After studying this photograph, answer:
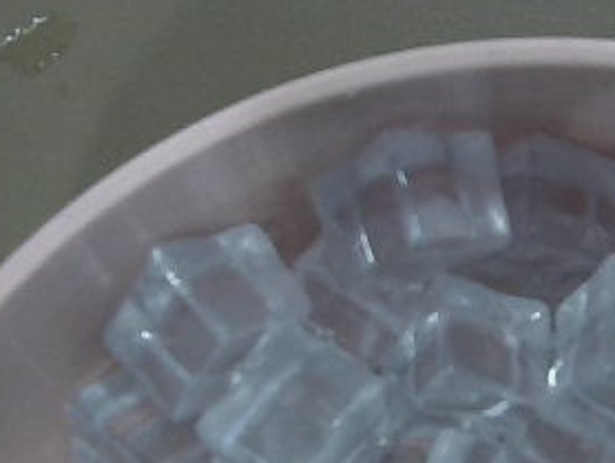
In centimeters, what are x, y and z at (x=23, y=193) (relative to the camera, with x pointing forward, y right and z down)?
(24.0, -6.3, -0.9)

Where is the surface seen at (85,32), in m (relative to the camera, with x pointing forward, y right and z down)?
(0.236, -0.050, -0.045)

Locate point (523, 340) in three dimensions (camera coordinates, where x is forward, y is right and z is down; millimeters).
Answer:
(165, 35, 18)

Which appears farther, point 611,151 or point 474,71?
point 611,151

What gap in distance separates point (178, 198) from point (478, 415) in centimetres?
6.1

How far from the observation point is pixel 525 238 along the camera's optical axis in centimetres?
16.6

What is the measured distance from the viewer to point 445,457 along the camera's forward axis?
0.168m

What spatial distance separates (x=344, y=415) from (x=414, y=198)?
0.038m

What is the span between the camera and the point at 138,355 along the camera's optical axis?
0.170m

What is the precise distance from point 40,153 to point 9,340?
9.6cm

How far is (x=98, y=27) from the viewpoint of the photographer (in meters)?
0.235

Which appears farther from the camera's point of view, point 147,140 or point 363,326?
point 147,140

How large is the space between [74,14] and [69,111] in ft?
0.072

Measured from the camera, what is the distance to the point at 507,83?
13.7cm

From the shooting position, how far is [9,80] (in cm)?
23.9

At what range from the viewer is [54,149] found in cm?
23.8

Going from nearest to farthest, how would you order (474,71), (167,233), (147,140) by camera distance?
(474,71), (167,233), (147,140)

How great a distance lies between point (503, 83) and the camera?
0.137 m

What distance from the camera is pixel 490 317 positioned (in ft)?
0.544

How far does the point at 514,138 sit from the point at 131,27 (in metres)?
0.108

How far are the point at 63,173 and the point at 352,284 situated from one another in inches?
3.84

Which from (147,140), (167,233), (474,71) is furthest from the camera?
(147,140)
